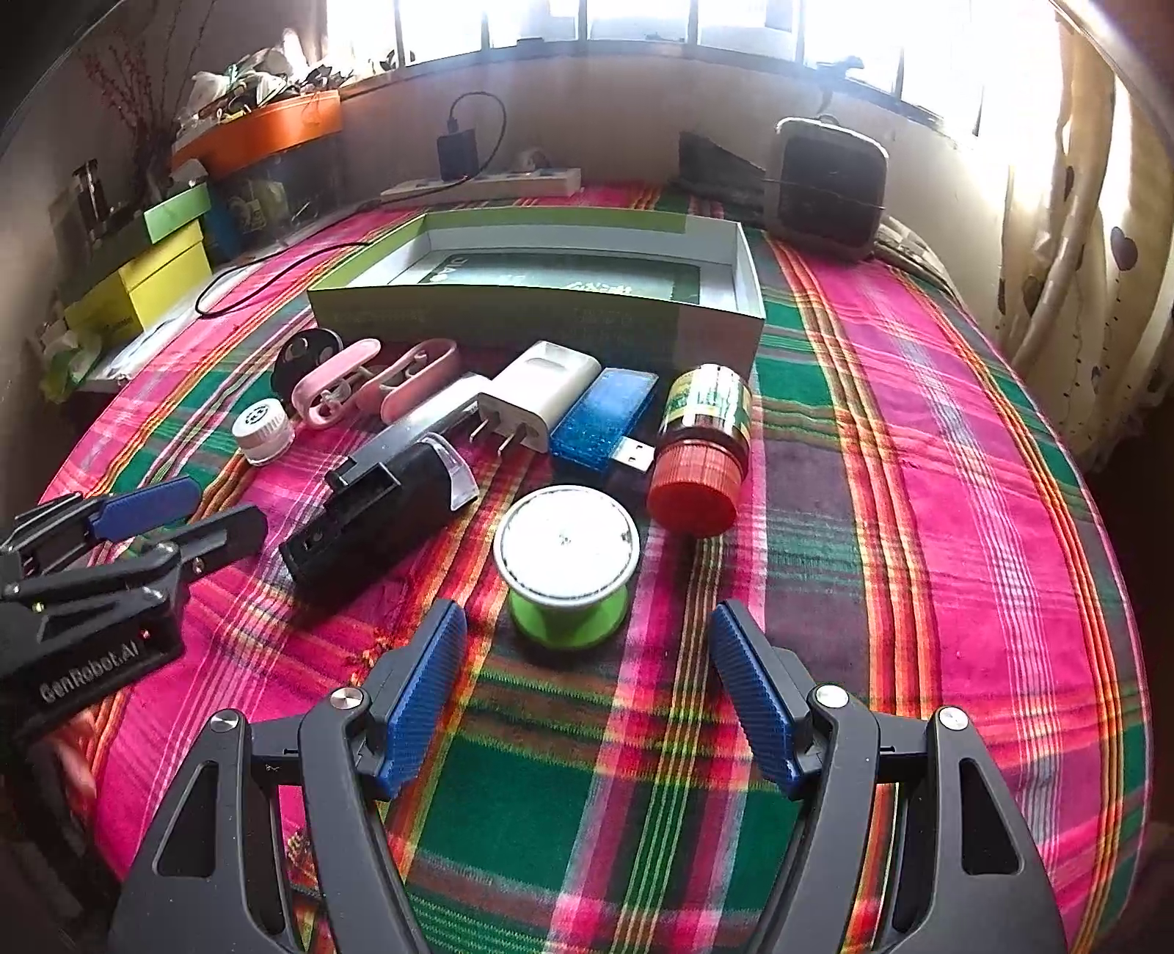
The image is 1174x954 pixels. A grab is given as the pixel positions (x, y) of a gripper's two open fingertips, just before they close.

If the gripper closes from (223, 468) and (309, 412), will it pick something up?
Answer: No

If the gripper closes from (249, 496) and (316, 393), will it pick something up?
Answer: No

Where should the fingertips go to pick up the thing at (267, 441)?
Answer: [[242, 481], [286, 404]]

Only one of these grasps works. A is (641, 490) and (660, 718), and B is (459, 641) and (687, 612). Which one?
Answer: B

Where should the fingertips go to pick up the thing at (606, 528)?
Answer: [[467, 596], [668, 580]]

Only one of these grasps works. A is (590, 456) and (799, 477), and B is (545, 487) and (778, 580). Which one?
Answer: A

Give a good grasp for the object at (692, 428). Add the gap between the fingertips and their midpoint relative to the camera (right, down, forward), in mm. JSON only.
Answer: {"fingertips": [[624, 447], [770, 481]], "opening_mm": 52, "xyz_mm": [39, -10, 151]}

